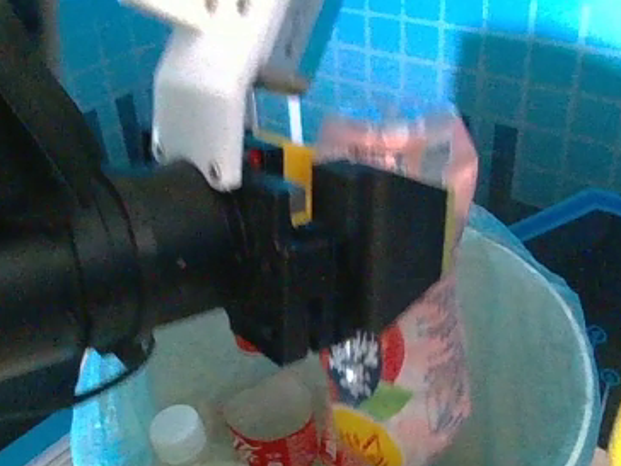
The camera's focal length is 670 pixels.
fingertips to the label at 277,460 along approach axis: 26.6 centimetres
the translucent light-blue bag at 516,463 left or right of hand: right
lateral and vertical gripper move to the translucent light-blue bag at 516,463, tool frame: right 15.2 centimetres, down 26.5 centimetres
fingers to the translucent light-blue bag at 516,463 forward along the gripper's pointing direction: 22.5 centimetres
